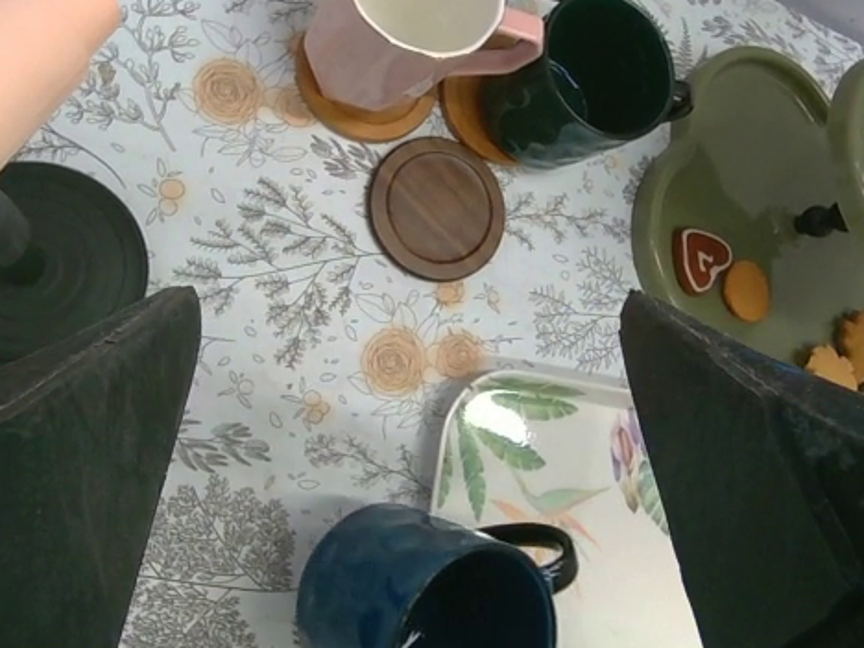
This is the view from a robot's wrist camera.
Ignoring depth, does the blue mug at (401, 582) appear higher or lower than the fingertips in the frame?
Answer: Lower
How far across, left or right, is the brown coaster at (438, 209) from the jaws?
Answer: Right by 1.3 centimeters
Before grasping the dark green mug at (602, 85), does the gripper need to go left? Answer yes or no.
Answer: No
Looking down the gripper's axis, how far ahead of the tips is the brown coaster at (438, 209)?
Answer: 20.6 centimeters
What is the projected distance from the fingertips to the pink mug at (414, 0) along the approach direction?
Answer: 25.0 centimeters
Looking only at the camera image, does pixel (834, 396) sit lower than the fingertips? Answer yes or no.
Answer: Yes
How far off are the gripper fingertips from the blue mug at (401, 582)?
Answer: 17.8 centimeters
